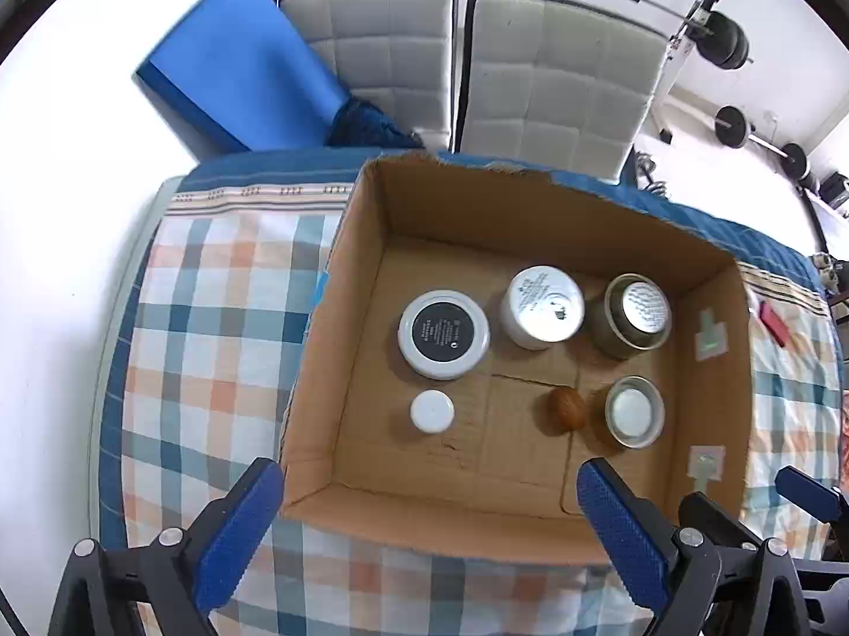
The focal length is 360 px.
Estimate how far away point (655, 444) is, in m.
0.292
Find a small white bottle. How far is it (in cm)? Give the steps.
Position in the image: (432, 412)
Edge pixels: (416, 428), (448, 396)
Apparent size = √((448 - 416)² + (428 - 396)²) = 45 px
Actual size ≈ 3.2 cm
Distance = focal length × actual size / apparent size = 360 × 3.2 / 45 = 25.6 cm
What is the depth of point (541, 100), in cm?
55.7
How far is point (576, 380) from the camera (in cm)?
30.8
